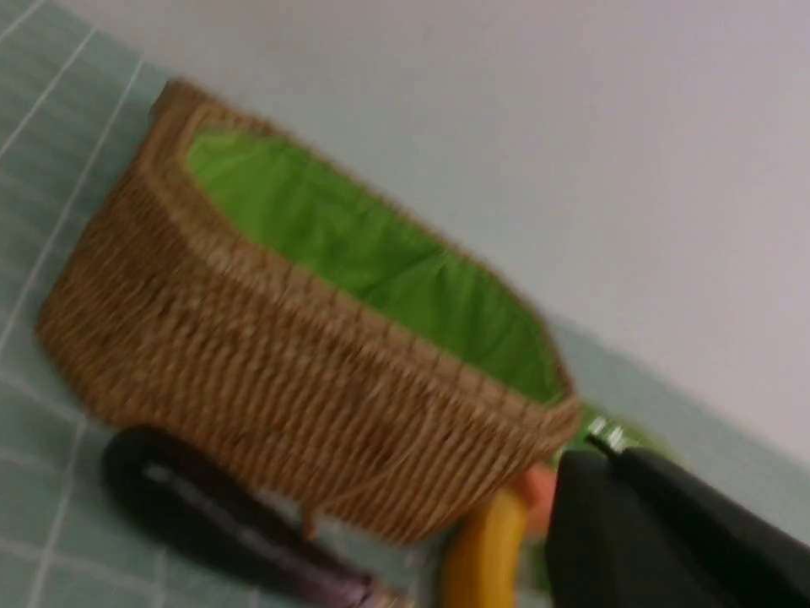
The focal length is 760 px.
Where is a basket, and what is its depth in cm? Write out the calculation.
Location: (272, 381)
Edge pixels: (92, 219), (531, 463)
Apparent size = sqrt((531 - 92)**2 + (463 - 219)**2) = 502 px
Actual size ~ 24.3 cm
Distance = focal length * actual size / apparent size = 760 * 24.3 / 502 = 36.8 cm
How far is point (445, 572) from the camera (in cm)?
43.1
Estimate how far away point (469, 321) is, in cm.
48.5
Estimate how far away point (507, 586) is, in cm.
41.8
